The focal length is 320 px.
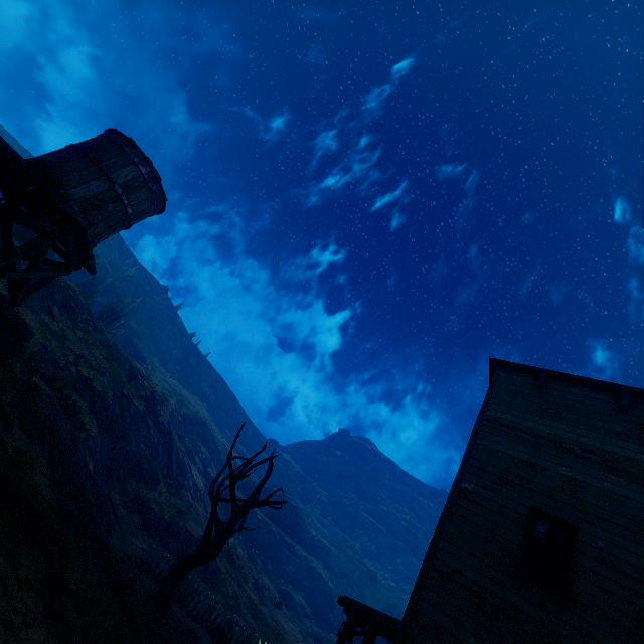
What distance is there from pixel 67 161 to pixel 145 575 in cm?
1514

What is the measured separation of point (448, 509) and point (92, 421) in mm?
17143

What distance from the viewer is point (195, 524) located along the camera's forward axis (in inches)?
885

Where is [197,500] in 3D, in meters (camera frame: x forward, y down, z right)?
(30.73, 17.05, -11.86)

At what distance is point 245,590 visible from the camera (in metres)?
22.6

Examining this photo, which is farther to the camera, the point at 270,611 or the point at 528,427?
the point at 270,611

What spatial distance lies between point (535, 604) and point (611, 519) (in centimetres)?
237

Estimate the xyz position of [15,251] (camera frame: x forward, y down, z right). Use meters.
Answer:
(7.32, -1.61, -6.97)

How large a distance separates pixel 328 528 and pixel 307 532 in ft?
83.5

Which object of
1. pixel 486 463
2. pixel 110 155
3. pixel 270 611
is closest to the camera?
pixel 486 463

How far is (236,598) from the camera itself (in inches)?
810

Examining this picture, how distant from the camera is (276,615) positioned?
24641 millimetres

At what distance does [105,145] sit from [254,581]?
29.6 m

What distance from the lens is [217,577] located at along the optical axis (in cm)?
2033

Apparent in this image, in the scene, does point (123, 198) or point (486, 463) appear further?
point (123, 198)

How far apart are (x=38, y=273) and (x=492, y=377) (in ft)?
42.9

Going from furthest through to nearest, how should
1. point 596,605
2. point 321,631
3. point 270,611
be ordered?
point 321,631
point 270,611
point 596,605

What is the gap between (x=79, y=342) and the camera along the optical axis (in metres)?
20.2

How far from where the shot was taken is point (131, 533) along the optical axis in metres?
16.4

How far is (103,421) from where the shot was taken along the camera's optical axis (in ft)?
60.5

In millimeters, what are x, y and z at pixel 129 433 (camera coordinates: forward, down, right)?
(20969, 7241, -12548)

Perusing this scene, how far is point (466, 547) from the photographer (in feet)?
22.9

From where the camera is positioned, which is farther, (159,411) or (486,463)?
(159,411)
